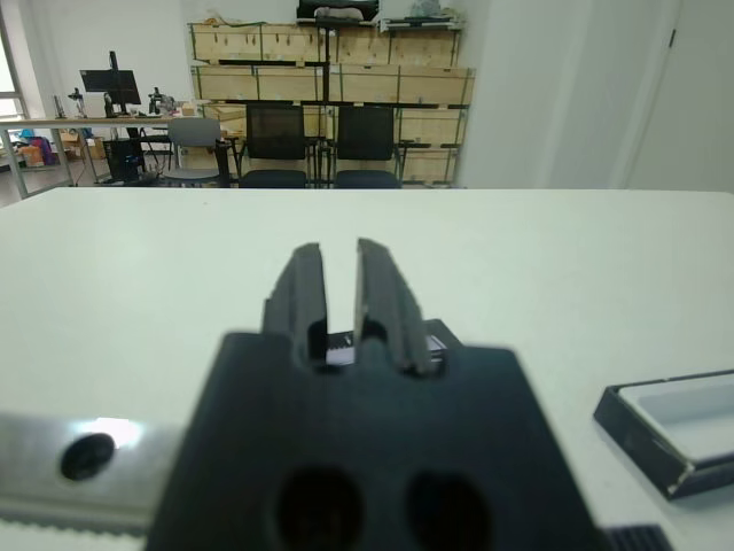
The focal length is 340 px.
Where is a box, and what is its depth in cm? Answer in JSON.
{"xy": [692, 450], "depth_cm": 13.8}
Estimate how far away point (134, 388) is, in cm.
20.5
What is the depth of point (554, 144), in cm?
270.3
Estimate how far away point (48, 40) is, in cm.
316.0
